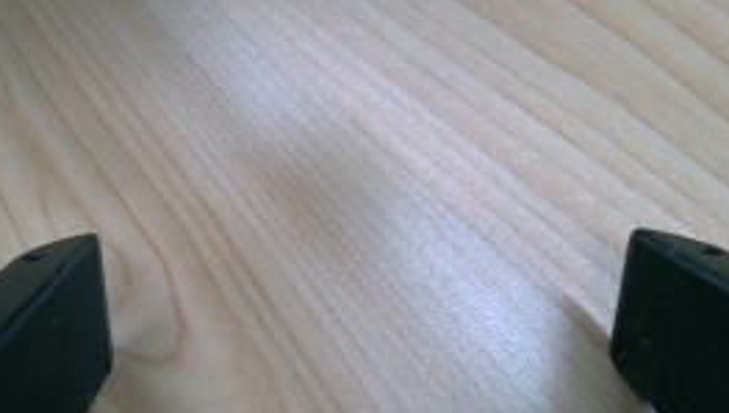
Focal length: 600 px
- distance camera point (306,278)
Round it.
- 11 cm
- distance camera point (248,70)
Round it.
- 13 cm
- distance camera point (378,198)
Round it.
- 12 cm
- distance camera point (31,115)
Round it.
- 12 cm
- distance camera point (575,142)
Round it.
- 13 cm
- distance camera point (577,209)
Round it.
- 12 cm
